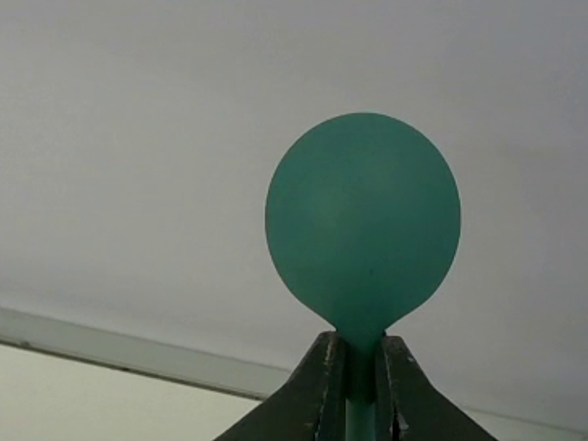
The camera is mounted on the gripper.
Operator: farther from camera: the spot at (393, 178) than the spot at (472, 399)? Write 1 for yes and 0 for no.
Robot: 0
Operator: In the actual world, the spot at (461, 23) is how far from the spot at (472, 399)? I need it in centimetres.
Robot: 26
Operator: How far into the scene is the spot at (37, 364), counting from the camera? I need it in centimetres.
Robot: 43
